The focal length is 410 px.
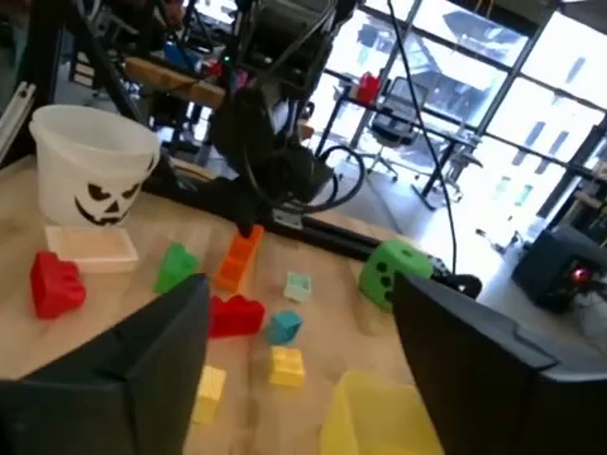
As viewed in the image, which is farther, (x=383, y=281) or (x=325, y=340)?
(x=383, y=281)

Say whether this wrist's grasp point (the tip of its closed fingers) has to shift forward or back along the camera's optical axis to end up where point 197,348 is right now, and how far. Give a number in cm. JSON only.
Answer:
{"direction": "back", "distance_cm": 1.9}

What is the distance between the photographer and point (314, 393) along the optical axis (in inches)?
16.25

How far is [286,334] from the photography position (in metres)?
0.444

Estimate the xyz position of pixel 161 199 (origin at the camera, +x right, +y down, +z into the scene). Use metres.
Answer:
(-0.228, -0.045, 0.644)

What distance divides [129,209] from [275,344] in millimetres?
261

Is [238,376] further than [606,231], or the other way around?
[606,231]

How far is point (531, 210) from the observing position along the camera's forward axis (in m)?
5.353

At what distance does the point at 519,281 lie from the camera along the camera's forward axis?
147.59 inches

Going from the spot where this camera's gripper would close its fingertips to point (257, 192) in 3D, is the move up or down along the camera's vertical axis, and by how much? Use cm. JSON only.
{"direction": "up", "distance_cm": 5.7}

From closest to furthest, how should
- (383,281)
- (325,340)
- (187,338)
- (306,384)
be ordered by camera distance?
1. (187,338)
2. (306,384)
3. (325,340)
4. (383,281)

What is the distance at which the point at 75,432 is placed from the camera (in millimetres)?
44

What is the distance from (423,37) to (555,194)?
246.8 cm

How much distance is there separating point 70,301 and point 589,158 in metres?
5.845

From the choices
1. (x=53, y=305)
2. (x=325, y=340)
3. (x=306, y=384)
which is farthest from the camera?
(x=325, y=340)

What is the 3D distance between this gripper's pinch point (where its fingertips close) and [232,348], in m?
0.339

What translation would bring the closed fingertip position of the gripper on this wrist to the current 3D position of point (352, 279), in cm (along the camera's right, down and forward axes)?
(7.3, 6.4, 54.6)

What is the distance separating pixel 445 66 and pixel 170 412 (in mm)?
5502

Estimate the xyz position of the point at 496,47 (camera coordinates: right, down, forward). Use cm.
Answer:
(219.5, -206.2, 485.0)

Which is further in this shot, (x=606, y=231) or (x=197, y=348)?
(x=606, y=231)

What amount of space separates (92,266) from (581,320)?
4024 mm

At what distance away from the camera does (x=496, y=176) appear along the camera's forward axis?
17.526 ft

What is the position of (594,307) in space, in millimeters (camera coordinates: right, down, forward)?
(2411, 668, 3591)

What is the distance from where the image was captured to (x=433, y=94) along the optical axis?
5.073 m

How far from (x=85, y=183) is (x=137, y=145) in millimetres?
109

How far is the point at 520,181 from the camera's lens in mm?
5334

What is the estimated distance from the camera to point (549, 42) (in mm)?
4824
